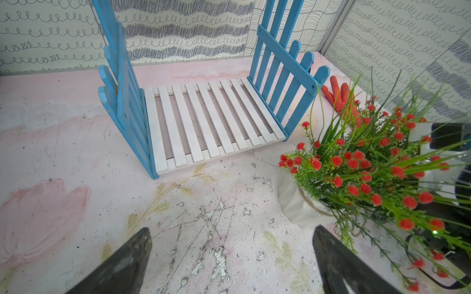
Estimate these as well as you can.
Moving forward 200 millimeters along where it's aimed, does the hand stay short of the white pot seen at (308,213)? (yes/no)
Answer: no
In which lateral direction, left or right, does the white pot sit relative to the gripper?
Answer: right
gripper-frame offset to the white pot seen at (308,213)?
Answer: right: 113 millimeters, then down: 111 millimeters, then forward: 112 millimeters
